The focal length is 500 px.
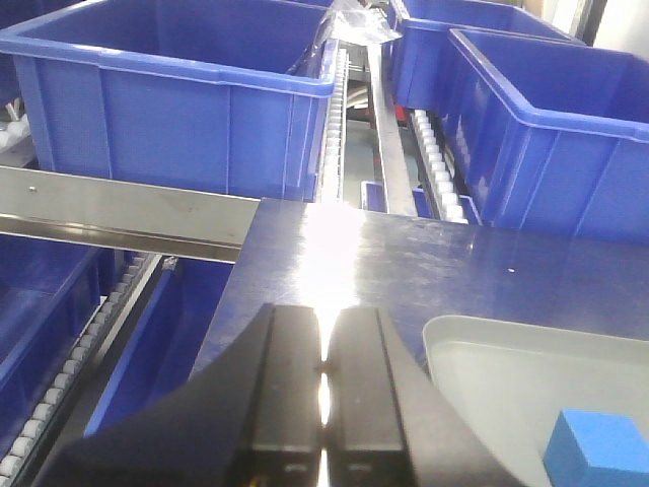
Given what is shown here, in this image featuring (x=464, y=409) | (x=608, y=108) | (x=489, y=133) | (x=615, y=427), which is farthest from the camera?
(x=608, y=108)

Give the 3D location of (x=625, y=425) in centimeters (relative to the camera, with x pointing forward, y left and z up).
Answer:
(26.1, -16.1, -10.6)

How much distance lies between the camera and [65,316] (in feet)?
3.392

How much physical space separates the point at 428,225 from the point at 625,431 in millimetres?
321

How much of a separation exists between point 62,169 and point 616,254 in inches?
24.96

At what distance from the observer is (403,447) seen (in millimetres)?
72

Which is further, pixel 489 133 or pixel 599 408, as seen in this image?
pixel 489 133

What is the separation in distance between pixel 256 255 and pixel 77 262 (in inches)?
34.22

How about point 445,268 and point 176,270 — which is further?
point 176,270

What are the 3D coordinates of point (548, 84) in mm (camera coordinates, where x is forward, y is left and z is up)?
(851, -393, 231)

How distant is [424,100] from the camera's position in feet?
2.939

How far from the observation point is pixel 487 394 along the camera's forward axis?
331mm

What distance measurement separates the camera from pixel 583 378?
355mm

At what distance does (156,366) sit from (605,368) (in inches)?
33.76

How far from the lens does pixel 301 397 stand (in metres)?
0.086

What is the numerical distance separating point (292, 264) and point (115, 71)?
0.269m

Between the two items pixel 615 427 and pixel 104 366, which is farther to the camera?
pixel 104 366

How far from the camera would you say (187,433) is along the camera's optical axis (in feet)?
0.230

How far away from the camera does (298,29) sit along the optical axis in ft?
2.876

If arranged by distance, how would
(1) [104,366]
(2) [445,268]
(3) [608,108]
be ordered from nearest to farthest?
(2) [445,268] < (3) [608,108] < (1) [104,366]

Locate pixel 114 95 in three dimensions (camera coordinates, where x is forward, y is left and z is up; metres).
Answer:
(0.524, 0.210, 0.131)

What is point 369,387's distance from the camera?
0.289 feet

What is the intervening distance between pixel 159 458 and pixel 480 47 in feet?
2.901
